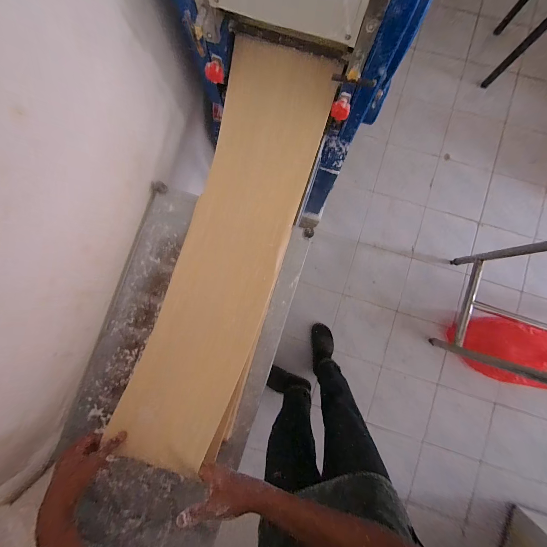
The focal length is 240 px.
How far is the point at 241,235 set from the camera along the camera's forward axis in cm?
56.0

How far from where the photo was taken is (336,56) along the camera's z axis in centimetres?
44.9

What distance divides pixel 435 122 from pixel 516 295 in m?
1.078

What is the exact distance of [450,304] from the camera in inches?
51.05

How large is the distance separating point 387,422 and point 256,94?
1513 millimetres

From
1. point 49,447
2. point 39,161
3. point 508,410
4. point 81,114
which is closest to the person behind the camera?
point 39,161

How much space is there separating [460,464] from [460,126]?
1.875 metres

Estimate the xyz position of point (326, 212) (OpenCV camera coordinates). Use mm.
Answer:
(285, -328, 1306)

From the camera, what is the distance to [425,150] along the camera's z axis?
4.567 ft

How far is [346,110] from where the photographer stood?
46.4cm

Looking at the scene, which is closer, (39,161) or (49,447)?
(39,161)

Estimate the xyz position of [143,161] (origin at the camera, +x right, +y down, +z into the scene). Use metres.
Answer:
(-0.280, -0.241, 0.523)

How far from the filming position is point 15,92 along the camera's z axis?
28.3cm

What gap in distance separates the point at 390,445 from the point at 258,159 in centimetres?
148.3

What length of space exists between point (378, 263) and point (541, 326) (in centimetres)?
75.7

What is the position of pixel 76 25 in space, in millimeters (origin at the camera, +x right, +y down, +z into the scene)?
(-267, -335, 329)

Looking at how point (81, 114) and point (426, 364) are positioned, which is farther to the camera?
point (426, 364)

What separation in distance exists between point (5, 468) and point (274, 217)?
659mm

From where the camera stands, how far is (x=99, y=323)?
53.6 cm

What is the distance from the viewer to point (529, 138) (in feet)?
4.833

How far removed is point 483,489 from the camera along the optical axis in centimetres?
126.9

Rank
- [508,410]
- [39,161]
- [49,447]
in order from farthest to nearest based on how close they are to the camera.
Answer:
1. [508,410]
2. [49,447]
3. [39,161]
